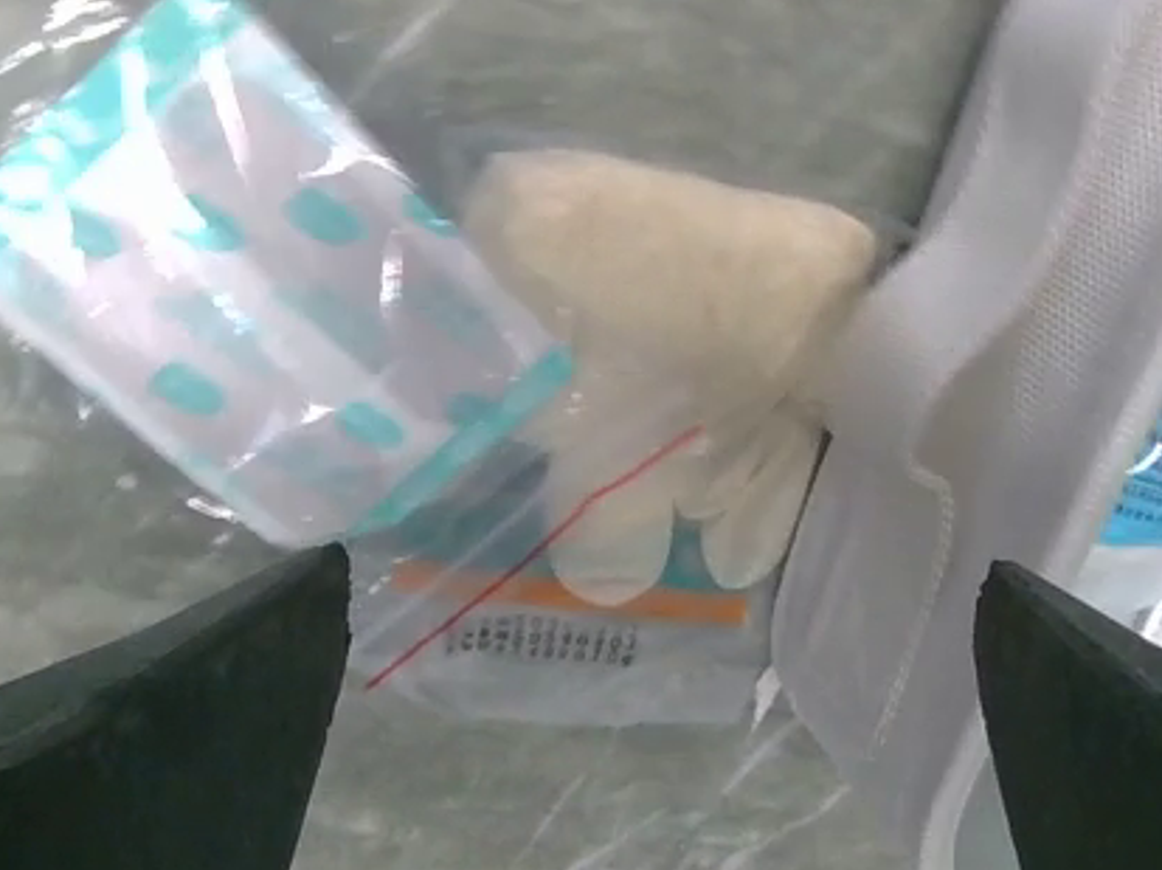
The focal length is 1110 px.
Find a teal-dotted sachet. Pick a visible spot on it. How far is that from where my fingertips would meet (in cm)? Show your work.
Where the fingertips would meet: pixel (658, 580), depth ~ 14.9 cm
Teal-dotted sachet: pixel (257, 330), depth ~ 19.6 cm
Ahead = object depth - fingertip depth = 19.6 - 14.9 = 4.7 cm
Right of the fingertips ~ -7.3 cm
Down from the fingertips ~ -3.9 cm
Straight-line distance = sqrt(ahead**2 + right**2 + down**2) = sqrt(4.7**2 + (-7.3)**2 + (-3.9)**2) = 9.5 cm
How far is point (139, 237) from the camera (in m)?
0.184
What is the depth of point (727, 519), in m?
0.246
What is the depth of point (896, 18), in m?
0.216
